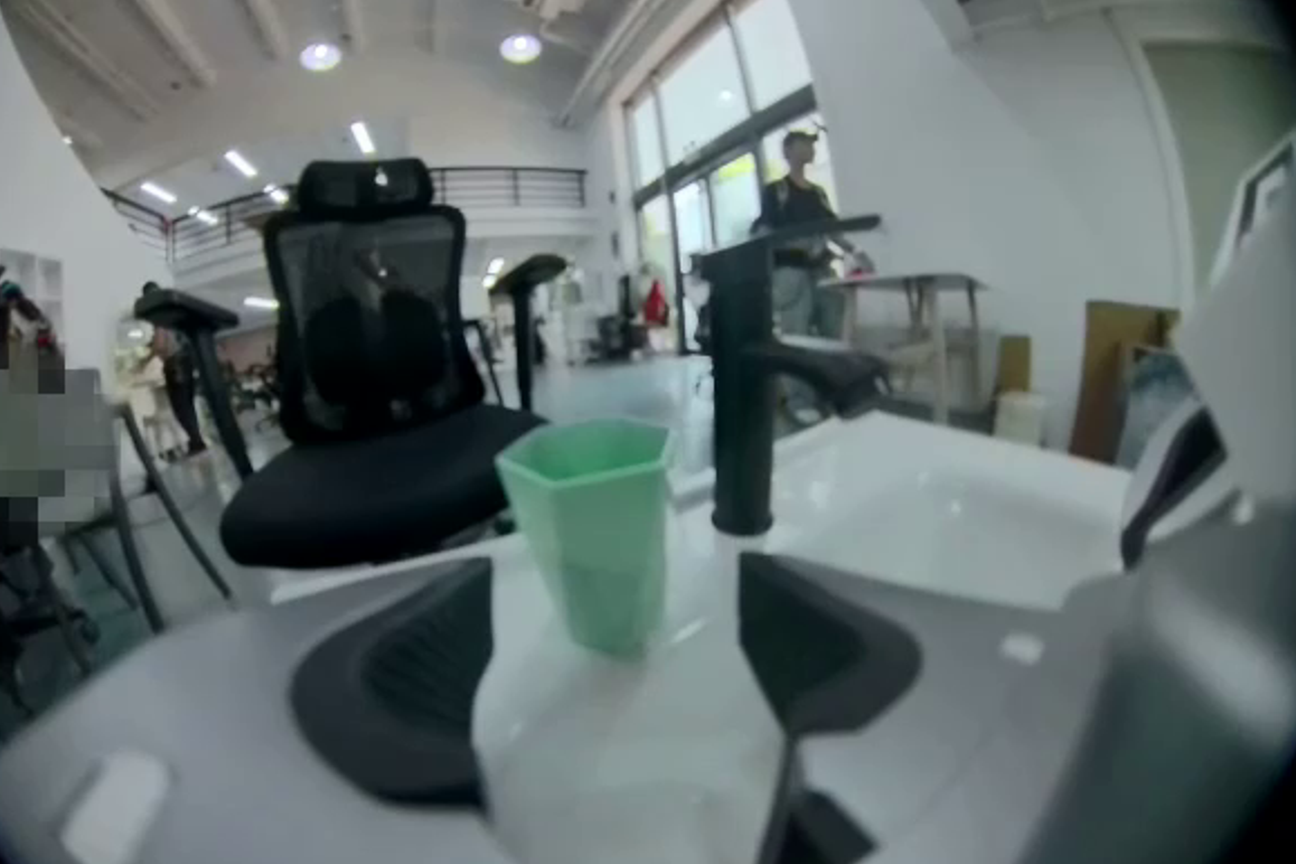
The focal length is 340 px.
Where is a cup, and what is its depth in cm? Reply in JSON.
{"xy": [594, 533], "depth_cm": 10.9}
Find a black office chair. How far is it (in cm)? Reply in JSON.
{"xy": [377, 426], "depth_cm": 65.8}
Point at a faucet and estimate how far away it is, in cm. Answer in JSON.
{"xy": [744, 390], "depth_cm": 17.7}
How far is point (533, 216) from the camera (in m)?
5.28
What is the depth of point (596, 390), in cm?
345.4
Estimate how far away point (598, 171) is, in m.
5.16
